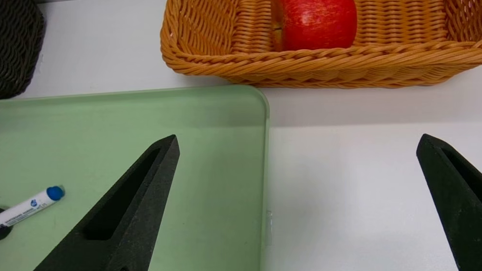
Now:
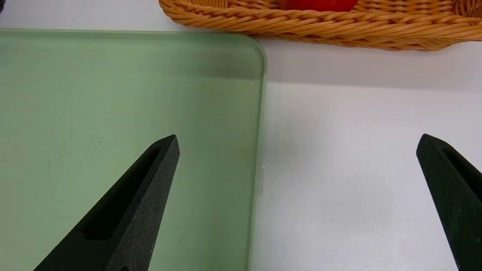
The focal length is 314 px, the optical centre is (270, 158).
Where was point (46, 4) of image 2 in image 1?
[67, 75]
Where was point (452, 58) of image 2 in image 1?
[455, 90]
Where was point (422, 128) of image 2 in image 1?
hidden
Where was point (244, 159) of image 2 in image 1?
[250, 205]
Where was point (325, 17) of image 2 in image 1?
[319, 54]
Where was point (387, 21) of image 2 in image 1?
[380, 52]
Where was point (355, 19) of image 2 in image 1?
[348, 53]
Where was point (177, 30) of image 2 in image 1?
[182, 86]
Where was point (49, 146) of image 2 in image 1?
[57, 204]
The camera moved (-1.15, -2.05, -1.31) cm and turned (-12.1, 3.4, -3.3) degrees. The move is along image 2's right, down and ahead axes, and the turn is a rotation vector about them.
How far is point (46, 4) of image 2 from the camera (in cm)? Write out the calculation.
In image 1: (67, 75)
Lens distortion: small
Without the rotation = (67, 75) rotated by (12.1, -3.4, 3.3) degrees = (27, -21)
Parallax in y = -21 − 4 = -25 px
Pixels from centre = -21 − 158 = -179 px
Depth = (focal length × move down − pixels from centre × move ahead) / parallax = (314 × (-2.05) − (-179) × (-1.31)) / (-25) = (-643.7 − 234.49) / (-25) = -878.19 / (-25) = 35.1 cm
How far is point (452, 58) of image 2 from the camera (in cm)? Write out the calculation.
In image 1: (455, 90)
Lens distortion: small
Without the rotation = (455, 90) rotated by (12.1, -3.4, 3.3) degrees = (448, 31)
Parallax in y = 31 − 58 = -27 px
Pixels from centre = 31 − 158 = -127 px
Depth = (focal length × move down − pixels from centre × move ahead) / parallax = (314 × (-2.05) − (-127) × (-1.31)) / (-27) = (-643.7 − 166.37) / (-27) = -810.07 / (-27) = 30.0 cm
